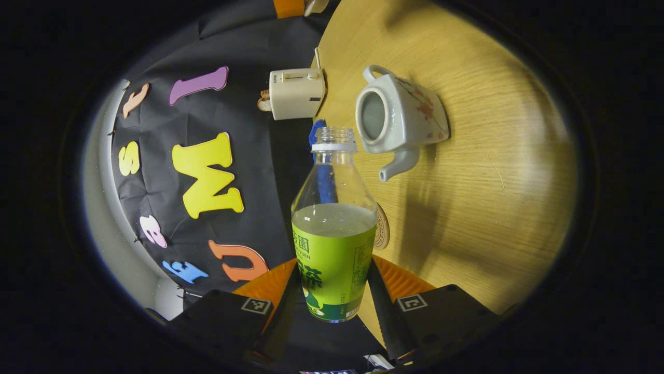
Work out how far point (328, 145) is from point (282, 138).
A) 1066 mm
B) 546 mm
B) 546 mm
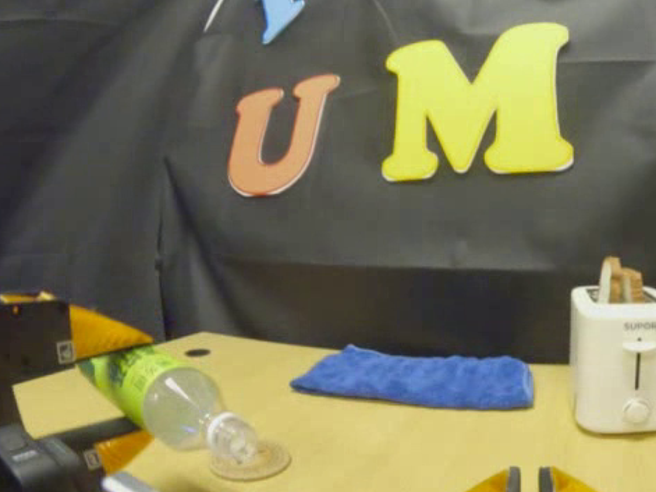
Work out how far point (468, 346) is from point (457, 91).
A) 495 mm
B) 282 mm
A) 495 mm
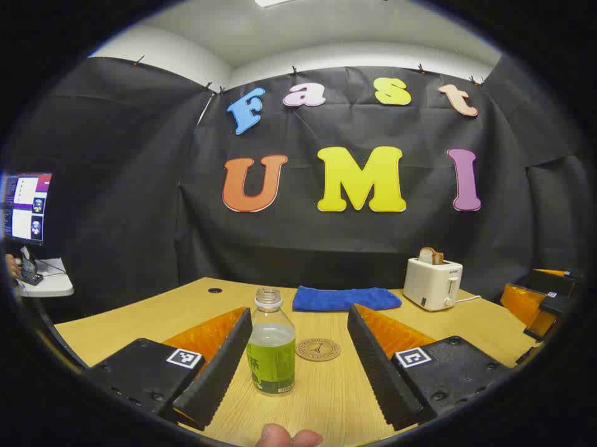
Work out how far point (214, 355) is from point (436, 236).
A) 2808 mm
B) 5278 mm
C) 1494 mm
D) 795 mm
D) 795 mm
